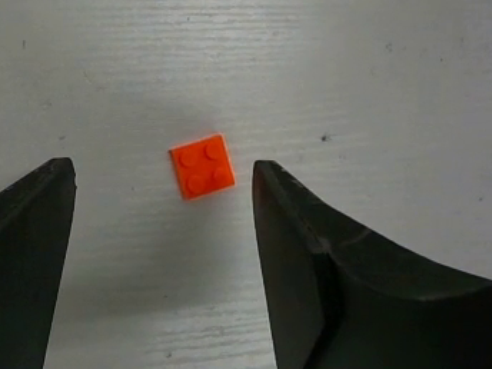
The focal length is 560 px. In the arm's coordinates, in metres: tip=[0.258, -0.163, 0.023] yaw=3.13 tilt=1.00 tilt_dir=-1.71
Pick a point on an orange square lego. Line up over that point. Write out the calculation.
Orange square lego: pixel (203, 168)
Going straight down, the gripper lands at: (161, 171)
Offset right in the picture ≈ 0.013 m
Offset up in the picture ≈ 0.000 m
Picture right, in the arm's axes = (cos(yaw), sin(yaw)) = (cos(3.13), sin(3.13)) = (-1.000, 0.012)
Picture up, in the arm's axes = (-sin(yaw), cos(yaw)) = (-0.012, -1.000)
Move = offset right × picture right + offset up × picture up = 0.013 × (-1.000, 0.012) + 0.000 × (-0.012, -1.000) = (-0.013, 0.000) m
Goal = tip + move = (0.258, -0.163) + (-0.013, 0.000) = (0.245, -0.163) m
Distance to move = √((-0.013)² + 0.000²) = 0.013 m
Lined up to begin with (within 0.02 m)? 0.013 < 0.02, so yes
